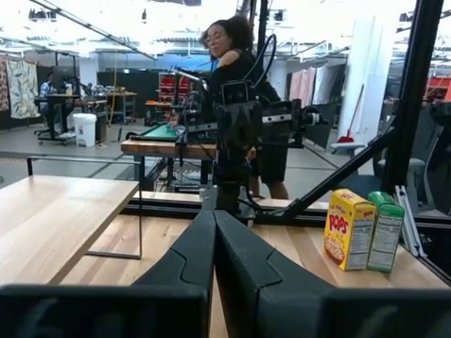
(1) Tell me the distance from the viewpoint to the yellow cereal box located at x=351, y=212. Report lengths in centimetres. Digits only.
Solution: 52.3
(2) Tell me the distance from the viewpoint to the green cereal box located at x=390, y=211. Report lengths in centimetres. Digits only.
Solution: 51.3
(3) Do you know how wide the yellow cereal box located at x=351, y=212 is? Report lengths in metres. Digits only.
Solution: 0.083
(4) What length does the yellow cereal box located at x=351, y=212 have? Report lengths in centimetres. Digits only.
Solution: 13.7
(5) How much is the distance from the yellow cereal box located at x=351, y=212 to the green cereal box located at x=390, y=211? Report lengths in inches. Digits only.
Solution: 2.5
